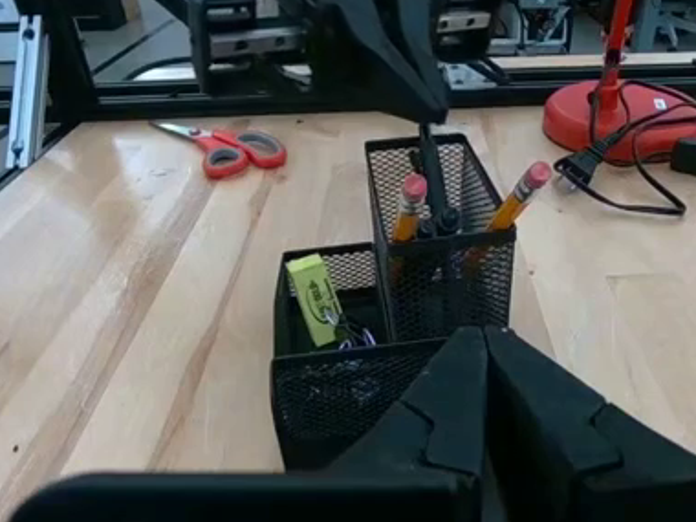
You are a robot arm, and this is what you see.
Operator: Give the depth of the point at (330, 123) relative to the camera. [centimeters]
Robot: 60.1 cm
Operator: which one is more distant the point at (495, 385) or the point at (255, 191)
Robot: The point at (255, 191)
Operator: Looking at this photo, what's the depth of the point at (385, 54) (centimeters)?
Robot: 28.5 cm
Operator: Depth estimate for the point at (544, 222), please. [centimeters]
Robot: 41.5 cm
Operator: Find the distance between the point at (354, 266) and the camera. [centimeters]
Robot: 33.8 cm
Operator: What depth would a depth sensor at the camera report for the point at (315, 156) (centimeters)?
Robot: 54.1 cm
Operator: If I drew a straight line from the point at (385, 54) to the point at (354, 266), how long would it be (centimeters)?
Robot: 11.7 cm
